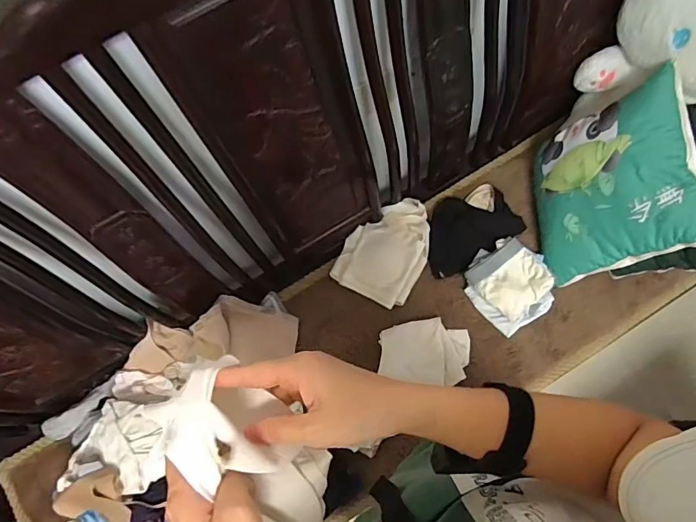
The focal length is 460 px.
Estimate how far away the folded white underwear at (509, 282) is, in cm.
99.9
